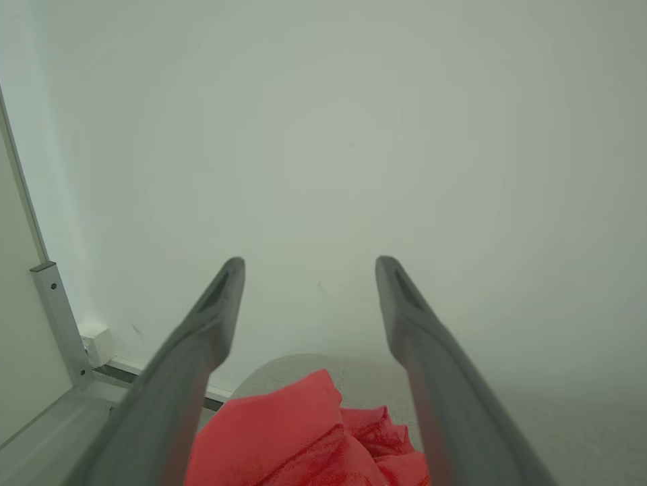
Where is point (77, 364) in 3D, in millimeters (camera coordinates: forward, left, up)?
(672, 555, -274)

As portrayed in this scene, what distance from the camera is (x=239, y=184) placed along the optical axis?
540mm

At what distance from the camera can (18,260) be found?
1.841ft

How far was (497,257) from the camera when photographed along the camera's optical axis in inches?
17.97

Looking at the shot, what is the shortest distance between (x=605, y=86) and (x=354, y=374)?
45.8 cm

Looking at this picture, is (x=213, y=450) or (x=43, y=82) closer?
(x=213, y=450)

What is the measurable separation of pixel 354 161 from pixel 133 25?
44.0cm

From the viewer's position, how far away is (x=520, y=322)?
1.530 ft

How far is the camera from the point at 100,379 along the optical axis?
28.69 inches

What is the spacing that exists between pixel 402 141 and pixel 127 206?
0.53 m

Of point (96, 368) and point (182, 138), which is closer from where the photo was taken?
point (182, 138)

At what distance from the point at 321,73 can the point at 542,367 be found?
20.88 inches

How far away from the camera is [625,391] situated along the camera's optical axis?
1.453 feet

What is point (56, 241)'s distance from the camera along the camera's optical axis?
0.63 metres

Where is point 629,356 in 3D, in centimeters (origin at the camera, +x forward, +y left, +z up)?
(43.3, -41.5, -15.3)

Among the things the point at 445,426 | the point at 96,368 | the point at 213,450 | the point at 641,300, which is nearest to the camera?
the point at 445,426

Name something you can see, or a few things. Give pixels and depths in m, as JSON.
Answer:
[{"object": "wall", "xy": [346, 136], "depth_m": 0.476}]

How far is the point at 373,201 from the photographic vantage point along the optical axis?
1.598 ft
